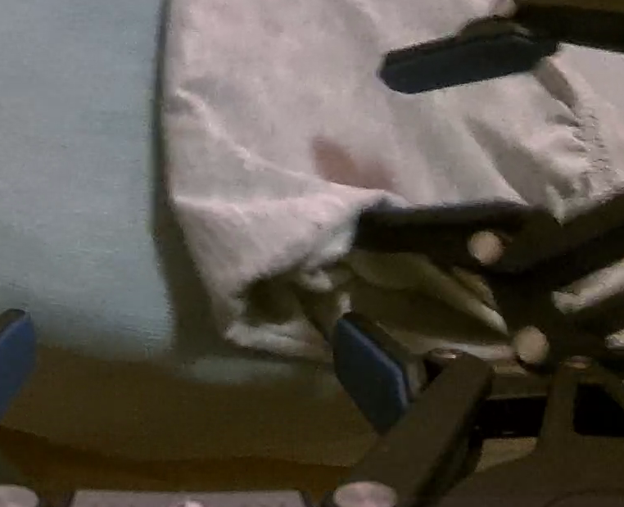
Are the camera and point [201, 213] separated by more than 300 millimeters? No.
camera to point [20, 363] distance pls Estimated at 116 millimeters.
Where along the depth axis is point [241, 102], counting from the camera? The depth is 195 millimeters.
In the actual world, point [201, 213] is how far from point [103, 129]? Around 38 millimeters, point to point.
Depth estimate for point [164, 281], please. Looks like 168 millimeters.
Checking: how far is point [241, 102] from point [6, 74]? My estimate is 77 millimeters.
